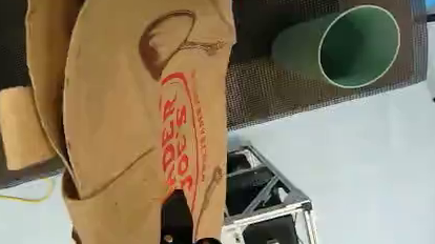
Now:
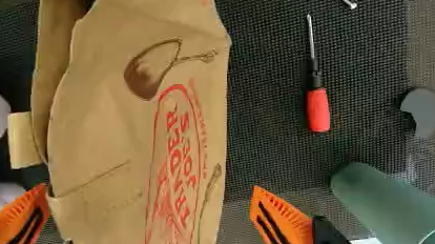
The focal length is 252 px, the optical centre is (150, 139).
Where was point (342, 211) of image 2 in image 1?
[286, 80]
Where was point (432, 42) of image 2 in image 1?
out of view
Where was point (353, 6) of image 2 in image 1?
out of view
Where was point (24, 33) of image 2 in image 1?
out of view
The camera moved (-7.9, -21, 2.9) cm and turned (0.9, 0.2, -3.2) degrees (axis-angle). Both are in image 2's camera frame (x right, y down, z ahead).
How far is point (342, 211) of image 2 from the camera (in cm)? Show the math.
In image 1: (286, 80)
Lens distortion: small
Without the rotation = (286, 80) rotated by (-0.9, -0.2, 3.2) degrees = (287, 92)
Disparity in y = 92 − 211 = -119 px
Pixels from centre = 92 − 139 = -47 px
Depth = (focal length × move down − pixels from centre × move ahead) ÷ disparity = (252 × (-21) − (-47) × 2.9) ÷ (-119) = (-5292 − (-136.3)) ÷ (-119) = -5155.7 ÷ (-119) = 43.3 cm
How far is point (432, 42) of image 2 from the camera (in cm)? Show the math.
In image 1: out of view, so can't triangulate
Depth by eye ≈ 35.1 cm
